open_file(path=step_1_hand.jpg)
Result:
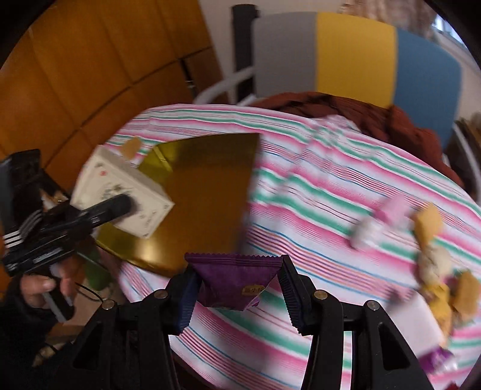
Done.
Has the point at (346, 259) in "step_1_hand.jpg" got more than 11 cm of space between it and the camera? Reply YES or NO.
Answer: YES
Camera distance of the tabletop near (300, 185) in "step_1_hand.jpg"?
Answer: 29.2 cm
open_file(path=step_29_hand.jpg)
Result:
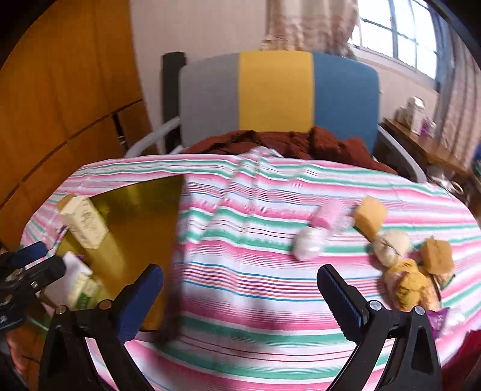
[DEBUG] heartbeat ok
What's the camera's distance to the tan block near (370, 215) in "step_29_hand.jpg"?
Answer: 25.4 cm
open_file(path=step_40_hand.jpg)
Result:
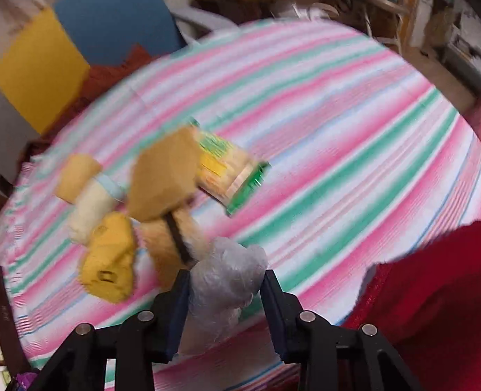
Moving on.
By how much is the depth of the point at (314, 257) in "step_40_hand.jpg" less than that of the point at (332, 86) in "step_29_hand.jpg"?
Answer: 50.9 cm
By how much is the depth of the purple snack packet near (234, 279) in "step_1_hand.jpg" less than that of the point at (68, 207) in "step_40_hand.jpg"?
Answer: 12.5 cm
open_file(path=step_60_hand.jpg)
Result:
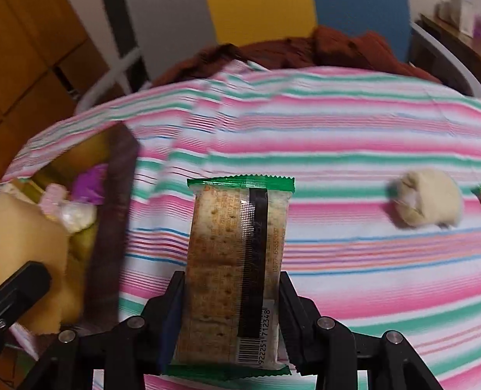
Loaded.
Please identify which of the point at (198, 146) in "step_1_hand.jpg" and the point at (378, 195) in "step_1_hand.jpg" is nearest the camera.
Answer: the point at (378, 195) in "step_1_hand.jpg"
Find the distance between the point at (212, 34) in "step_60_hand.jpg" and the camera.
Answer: 77.7 cm
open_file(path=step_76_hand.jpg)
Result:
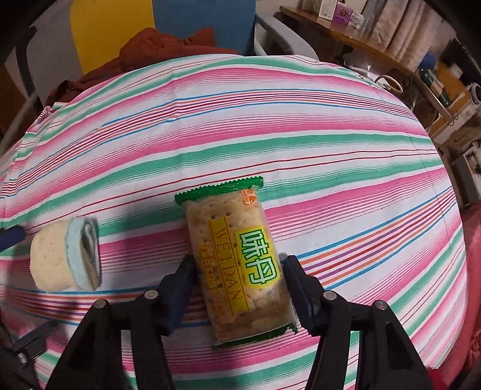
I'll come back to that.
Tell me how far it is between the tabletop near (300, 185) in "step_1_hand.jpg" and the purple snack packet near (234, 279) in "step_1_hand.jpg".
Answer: 23.1 cm
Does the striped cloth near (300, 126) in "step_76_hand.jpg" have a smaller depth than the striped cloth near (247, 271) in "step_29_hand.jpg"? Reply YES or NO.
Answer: YES
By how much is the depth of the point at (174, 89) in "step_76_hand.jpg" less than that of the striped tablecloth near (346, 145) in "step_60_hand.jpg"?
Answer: 8.2 cm
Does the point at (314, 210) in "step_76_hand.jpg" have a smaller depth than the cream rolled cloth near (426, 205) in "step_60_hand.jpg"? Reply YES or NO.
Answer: YES
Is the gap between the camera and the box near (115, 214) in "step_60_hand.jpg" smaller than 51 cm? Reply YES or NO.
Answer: YES
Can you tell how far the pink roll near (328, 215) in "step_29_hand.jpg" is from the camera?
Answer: 26.4 cm
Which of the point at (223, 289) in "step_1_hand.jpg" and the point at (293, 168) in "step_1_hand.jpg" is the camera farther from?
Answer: the point at (293, 168) in "step_1_hand.jpg"
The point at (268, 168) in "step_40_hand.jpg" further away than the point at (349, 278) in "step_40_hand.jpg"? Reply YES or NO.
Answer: YES
